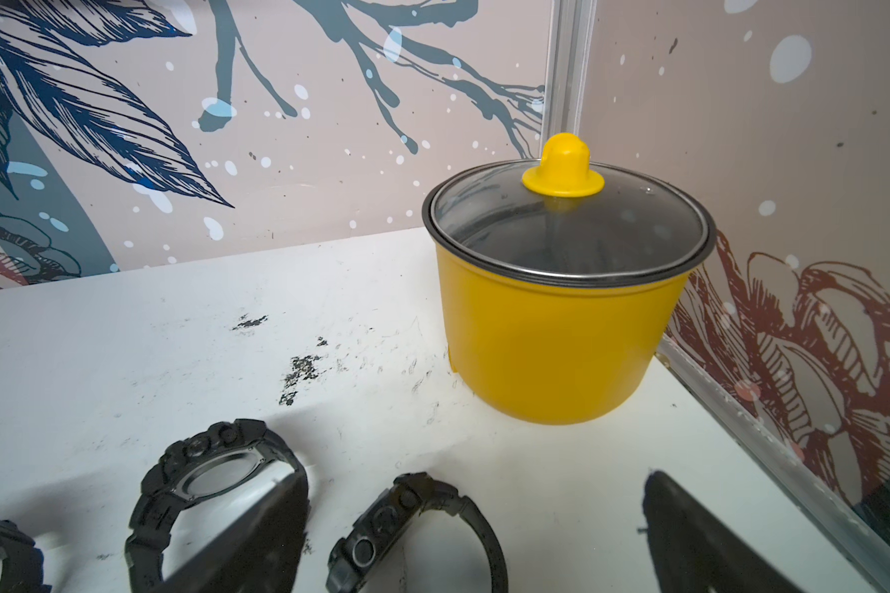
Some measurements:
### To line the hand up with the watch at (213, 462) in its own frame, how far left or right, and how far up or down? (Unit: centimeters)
It's 13.6 cm to the left and 6.0 cm down in the gripper's frame.

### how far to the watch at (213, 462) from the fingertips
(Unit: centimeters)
That's about 15.8 cm.

